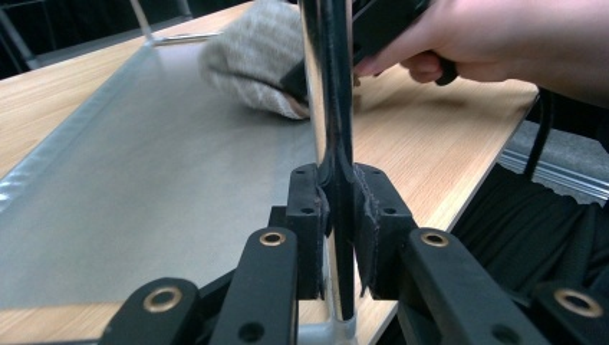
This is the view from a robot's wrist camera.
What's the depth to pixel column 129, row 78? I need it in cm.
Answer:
About 41.8cm.
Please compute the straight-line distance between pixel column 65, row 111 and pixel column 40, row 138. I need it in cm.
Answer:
About 5.6cm.
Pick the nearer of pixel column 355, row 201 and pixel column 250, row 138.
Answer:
Pixel column 355, row 201.
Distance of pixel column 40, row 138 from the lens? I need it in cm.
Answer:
About 31.8cm.
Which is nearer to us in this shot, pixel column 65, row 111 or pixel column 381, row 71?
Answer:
Pixel column 381, row 71.
